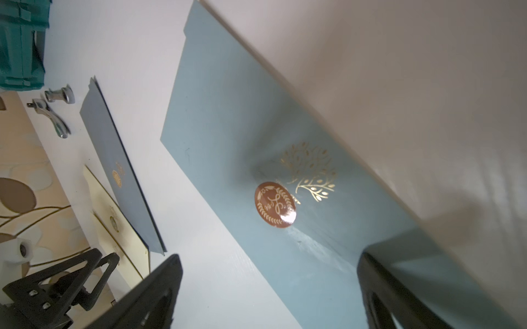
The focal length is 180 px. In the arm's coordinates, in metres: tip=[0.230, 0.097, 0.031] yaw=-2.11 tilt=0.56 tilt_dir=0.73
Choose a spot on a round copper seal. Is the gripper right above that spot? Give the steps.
Round copper seal: at (273, 199)
Spot straight below the gripper: (292, 233)
Error right in the picture ≈ -0.014 m
Error up in the picture ≈ 0.020 m
Picture right, in the arm's axes = (cos(yaw), sin(yaw)) = (cos(-2.11), sin(-2.11)) = (-0.513, -0.858)
Picture up, in the arm's axes = (-sin(yaw), cos(yaw)) = (0.858, -0.513)
Move = error right × picture right + error up × picture up = -0.014 × (-0.513, -0.858) + 0.020 × (0.858, -0.513) = (0.024, 0.002) m
Target = tip + move = (0.230, 0.097) + (0.024, 0.002) = (0.254, 0.099) m
Length of the move = √(0.024² + 0.002²) = 0.024 m
Lined up (within 0.02 m)? 0.024 ≥ 0.02, so no
